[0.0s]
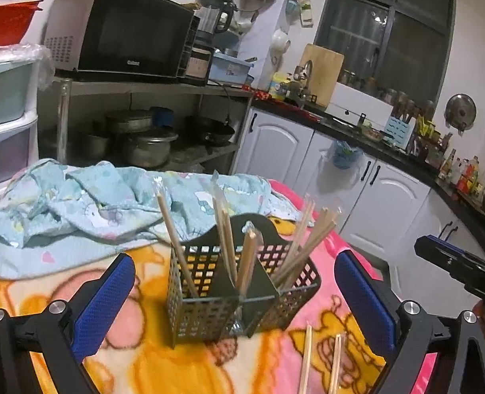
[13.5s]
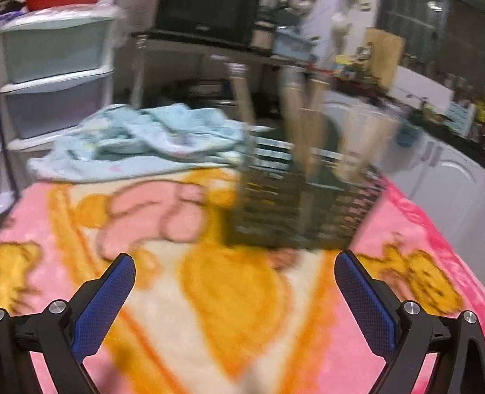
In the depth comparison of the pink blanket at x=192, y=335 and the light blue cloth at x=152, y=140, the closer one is the pink blanket.
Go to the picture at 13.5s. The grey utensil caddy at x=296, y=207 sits 26.9 centimeters from the camera.
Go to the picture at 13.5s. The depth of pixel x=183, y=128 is 46.2 centimeters.
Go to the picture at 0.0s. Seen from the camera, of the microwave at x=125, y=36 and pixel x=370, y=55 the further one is pixel x=370, y=55.
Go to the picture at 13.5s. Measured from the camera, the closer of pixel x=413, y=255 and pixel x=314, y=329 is pixel x=314, y=329.
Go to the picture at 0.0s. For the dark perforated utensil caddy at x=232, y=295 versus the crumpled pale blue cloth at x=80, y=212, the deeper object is the crumpled pale blue cloth.
